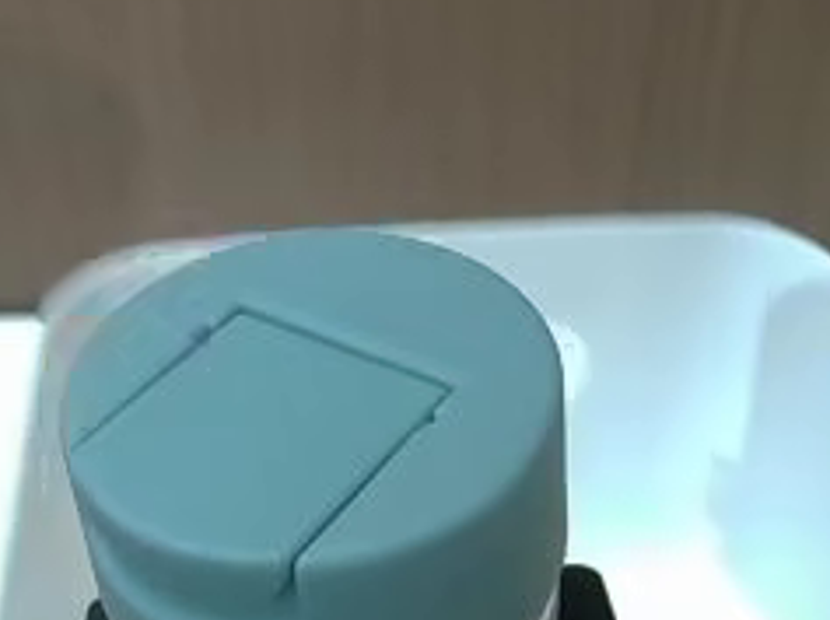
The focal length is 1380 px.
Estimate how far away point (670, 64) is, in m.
0.44
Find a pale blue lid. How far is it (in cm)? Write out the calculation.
Location: (309, 429)
Endpoints: (76, 482), (563, 468)
Size in pixels = sqrt((563 - 76)**2 + (482 - 468)**2) = 487 px
Real size ~ 4.1 cm
Depth = focal length * real size / size in pixels = 1380 * 4.1 / 487 = 11.6 cm
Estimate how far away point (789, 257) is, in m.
0.34
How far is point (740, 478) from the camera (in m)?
0.37
